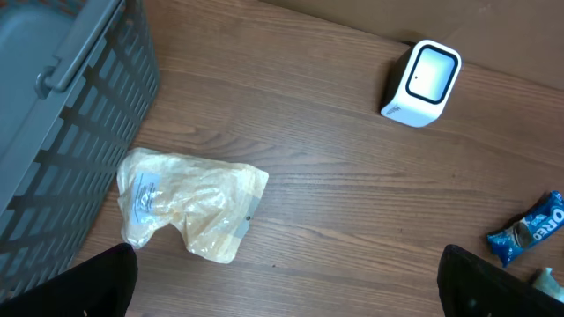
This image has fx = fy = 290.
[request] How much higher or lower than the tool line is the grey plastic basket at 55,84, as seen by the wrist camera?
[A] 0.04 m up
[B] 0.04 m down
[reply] A
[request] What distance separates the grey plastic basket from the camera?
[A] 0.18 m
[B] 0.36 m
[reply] A
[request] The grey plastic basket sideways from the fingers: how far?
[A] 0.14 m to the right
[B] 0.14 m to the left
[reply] B
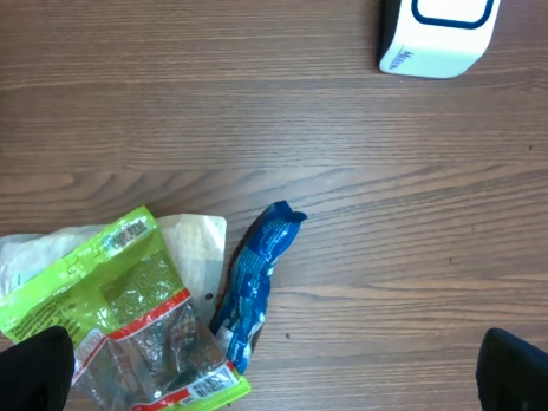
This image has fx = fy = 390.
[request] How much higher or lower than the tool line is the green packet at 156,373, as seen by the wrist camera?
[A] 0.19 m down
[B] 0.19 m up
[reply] A
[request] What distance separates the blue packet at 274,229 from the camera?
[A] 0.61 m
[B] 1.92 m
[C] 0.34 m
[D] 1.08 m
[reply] C
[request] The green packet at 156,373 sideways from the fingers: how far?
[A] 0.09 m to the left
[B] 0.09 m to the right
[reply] A
